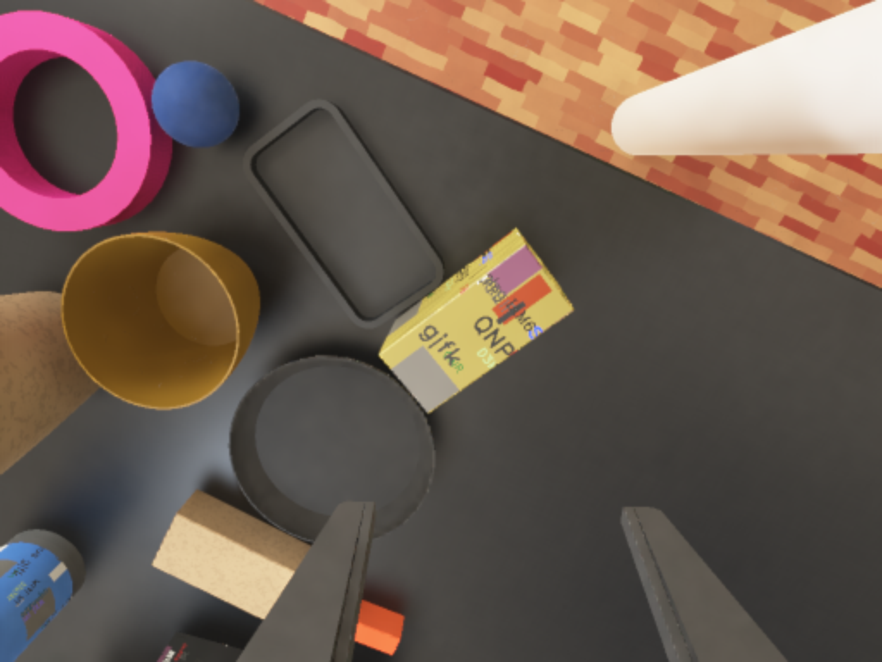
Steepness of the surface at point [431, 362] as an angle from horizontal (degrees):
0°
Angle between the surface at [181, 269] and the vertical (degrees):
90°
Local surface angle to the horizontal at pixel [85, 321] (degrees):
85°
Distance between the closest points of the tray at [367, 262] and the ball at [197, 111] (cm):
1.1 cm
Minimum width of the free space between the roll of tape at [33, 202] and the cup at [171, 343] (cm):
2.2 cm
